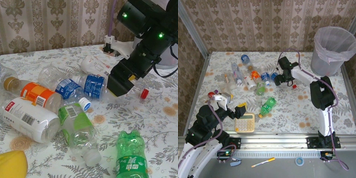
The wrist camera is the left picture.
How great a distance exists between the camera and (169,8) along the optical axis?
305 mm

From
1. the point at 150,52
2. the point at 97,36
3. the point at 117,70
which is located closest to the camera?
the point at 150,52

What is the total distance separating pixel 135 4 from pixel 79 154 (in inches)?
12.69

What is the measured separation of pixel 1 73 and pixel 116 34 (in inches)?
22.34

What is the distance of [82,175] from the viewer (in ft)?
1.132

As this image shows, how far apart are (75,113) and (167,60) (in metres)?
0.481

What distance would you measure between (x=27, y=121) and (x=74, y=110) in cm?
9.7

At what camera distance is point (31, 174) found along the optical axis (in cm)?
34.1

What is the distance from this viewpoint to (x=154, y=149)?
400 millimetres

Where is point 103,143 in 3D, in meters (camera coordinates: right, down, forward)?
(0.034, 0.125, 0.405)

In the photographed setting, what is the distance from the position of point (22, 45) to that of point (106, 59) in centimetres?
31.3

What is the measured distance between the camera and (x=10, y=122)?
1.257ft

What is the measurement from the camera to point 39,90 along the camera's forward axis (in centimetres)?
43.5

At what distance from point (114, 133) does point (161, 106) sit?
0.633 feet

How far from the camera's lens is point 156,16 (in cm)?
32.7

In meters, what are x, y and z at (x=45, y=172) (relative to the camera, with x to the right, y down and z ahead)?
(-0.082, 0.160, 0.345)

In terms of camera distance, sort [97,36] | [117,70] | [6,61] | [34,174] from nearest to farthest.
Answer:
[34,174] < [117,70] < [6,61] < [97,36]

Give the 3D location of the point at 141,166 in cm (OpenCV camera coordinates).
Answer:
(9.3, 13.8, 30.2)

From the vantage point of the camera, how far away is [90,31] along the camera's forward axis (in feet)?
2.551

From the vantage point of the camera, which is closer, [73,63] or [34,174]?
[34,174]

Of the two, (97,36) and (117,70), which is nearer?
(117,70)

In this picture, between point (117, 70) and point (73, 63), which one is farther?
point (73, 63)

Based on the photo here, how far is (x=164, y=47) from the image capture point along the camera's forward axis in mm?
348
